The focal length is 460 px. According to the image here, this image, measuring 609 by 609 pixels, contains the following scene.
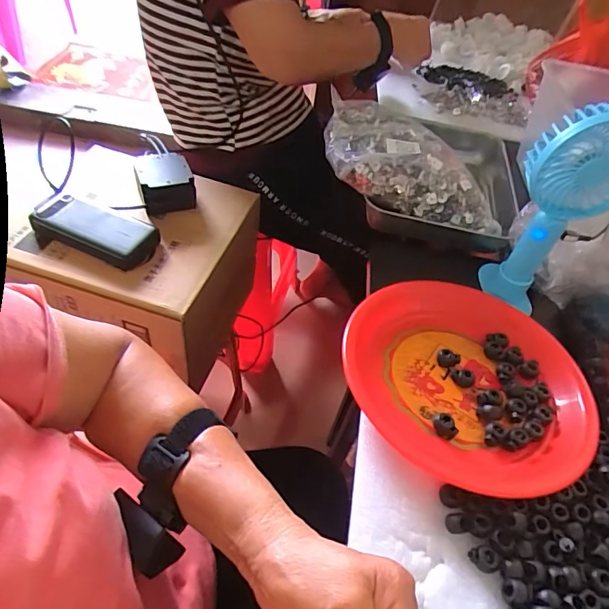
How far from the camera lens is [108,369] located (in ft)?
1.23

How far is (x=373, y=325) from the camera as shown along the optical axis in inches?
18.26

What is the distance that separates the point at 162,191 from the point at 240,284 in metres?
0.27

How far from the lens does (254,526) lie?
289 mm

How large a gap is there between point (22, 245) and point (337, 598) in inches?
21.78

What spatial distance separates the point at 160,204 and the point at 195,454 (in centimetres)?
41.6

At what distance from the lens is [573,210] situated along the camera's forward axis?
444 mm

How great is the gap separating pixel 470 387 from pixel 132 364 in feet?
1.00

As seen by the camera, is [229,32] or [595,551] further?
[229,32]

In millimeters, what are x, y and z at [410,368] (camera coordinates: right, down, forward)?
(102, 62, 443)

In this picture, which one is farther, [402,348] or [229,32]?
[229,32]

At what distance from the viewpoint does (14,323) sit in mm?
292

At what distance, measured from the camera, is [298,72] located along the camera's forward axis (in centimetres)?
71.2

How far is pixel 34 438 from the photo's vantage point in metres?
0.29

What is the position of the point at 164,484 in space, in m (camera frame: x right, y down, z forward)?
(-0.101, 0.130, 0.331)

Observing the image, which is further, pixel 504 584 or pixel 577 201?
pixel 577 201

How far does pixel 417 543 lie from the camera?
1.123ft

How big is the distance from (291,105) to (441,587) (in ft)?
2.50

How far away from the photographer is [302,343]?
1.31m

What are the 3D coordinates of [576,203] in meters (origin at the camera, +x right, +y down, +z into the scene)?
(0.260, -0.097, 0.438)

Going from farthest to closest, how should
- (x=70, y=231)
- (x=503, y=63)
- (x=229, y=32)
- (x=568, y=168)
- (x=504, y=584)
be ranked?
1. (x=503, y=63)
2. (x=229, y=32)
3. (x=70, y=231)
4. (x=568, y=168)
5. (x=504, y=584)

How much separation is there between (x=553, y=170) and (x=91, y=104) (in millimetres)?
1791

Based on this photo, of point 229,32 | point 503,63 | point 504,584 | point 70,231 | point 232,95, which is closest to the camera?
point 504,584
